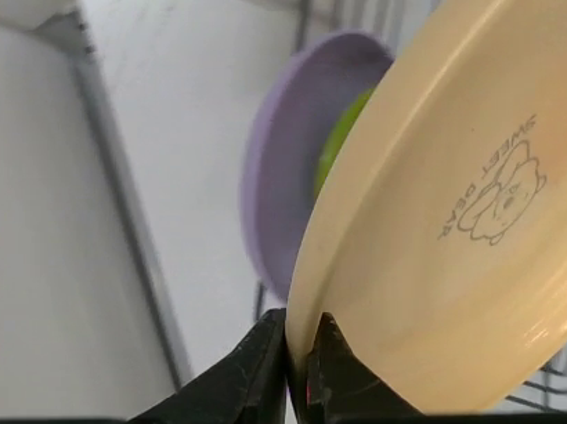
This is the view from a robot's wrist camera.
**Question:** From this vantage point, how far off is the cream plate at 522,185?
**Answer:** 17.7 centimeters

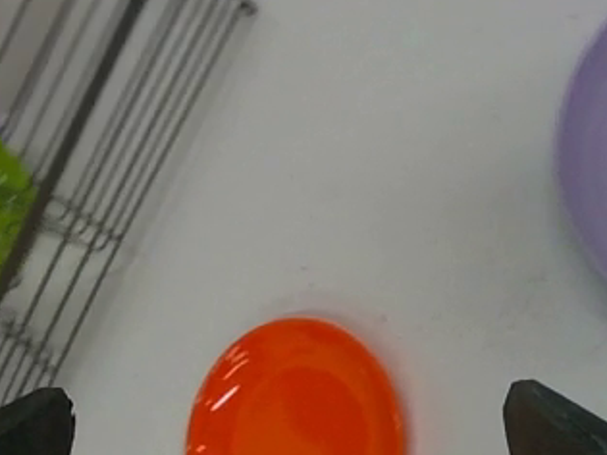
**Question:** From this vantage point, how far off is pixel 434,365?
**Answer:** 40.3 centimeters

